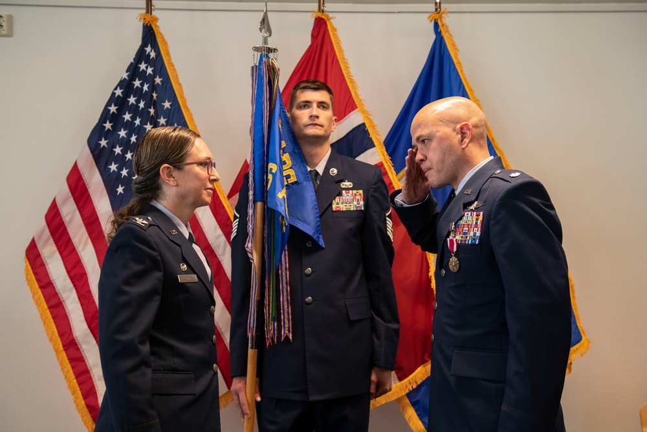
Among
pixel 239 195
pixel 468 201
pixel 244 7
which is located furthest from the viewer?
pixel 244 7

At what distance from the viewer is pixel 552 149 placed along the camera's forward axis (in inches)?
119

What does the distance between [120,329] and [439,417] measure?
0.95 m

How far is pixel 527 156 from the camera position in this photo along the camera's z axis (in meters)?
3.03

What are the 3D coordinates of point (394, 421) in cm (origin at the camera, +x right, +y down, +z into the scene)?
(37, 107, 290)

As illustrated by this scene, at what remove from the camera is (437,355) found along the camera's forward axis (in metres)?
1.70

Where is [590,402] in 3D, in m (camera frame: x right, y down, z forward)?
(1.42, 0.99, 2.95)

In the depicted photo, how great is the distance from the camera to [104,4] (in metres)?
2.95

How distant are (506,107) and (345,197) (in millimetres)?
1268

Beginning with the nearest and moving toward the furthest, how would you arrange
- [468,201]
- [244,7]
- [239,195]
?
[468,201] → [239,195] → [244,7]

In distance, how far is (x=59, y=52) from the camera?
2920 millimetres

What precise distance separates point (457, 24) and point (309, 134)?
1.27 m

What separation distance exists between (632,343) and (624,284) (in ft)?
1.02

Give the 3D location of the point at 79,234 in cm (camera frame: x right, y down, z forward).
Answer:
(-115, 9, 263)

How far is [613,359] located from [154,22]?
9.69 feet

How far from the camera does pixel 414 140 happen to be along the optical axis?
6.07ft

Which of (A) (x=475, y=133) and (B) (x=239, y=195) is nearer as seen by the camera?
(A) (x=475, y=133)

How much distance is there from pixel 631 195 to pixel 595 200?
20 cm

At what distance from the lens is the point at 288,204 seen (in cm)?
226

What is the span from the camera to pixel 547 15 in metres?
3.08

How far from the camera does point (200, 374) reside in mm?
1644

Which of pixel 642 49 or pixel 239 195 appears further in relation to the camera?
pixel 642 49

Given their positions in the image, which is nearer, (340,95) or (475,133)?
(475,133)
